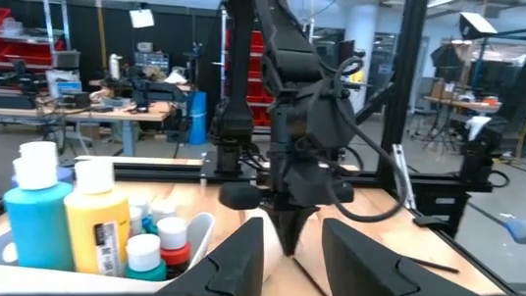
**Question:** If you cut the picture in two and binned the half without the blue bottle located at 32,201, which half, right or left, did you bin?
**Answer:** Right.

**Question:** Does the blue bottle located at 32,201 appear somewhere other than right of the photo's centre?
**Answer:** Yes.

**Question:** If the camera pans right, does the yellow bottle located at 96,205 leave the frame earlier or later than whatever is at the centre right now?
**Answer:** Earlier.

